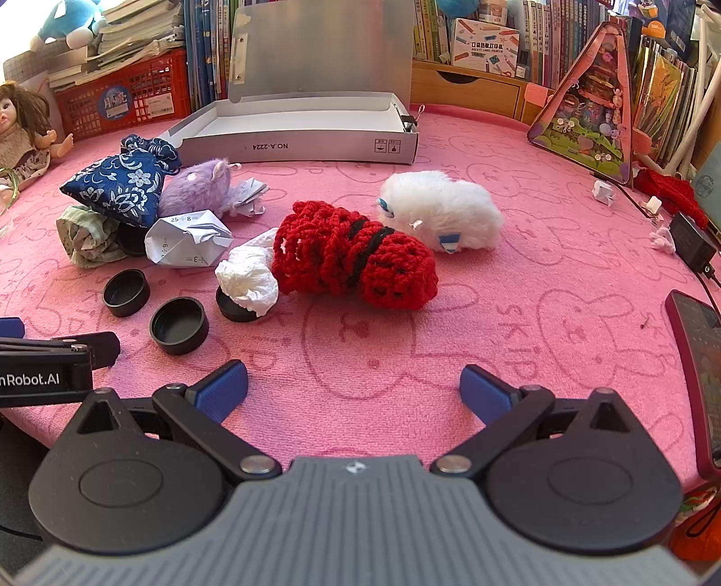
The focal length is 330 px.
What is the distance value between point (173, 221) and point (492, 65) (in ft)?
1.891

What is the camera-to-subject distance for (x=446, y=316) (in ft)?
0.617

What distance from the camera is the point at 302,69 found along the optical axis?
0.485 m

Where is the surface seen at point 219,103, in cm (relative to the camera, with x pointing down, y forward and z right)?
(-30.8, 47.2, -23.1)

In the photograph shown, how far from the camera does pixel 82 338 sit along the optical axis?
0.128 meters

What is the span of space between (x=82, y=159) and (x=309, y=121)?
415mm

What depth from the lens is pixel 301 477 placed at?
53 millimetres

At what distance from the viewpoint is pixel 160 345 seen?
153 millimetres

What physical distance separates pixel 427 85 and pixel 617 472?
1.998 ft

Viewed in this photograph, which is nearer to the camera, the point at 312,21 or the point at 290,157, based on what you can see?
the point at 290,157

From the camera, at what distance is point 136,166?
0.197 m

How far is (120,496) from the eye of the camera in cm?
3.9

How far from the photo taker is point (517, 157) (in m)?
0.393

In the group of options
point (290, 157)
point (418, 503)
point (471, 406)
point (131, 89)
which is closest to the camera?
point (418, 503)

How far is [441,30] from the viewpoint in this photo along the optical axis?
18.99 inches

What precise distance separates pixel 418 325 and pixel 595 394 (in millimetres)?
114

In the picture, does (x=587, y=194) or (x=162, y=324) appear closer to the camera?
(x=162, y=324)

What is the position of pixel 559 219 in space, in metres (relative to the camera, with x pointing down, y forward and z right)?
(-0.065, 0.280, 0.197)

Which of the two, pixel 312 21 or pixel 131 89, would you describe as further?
pixel 131 89

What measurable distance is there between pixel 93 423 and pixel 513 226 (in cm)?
30.0

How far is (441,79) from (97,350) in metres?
0.608

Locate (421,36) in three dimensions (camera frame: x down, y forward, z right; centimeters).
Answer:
(-47.2, 49.6, 12.2)

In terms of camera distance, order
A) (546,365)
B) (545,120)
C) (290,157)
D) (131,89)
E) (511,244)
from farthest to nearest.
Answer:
1. (131,89)
2. (545,120)
3. (290,157)
4. (511,244)
5. (546,365)
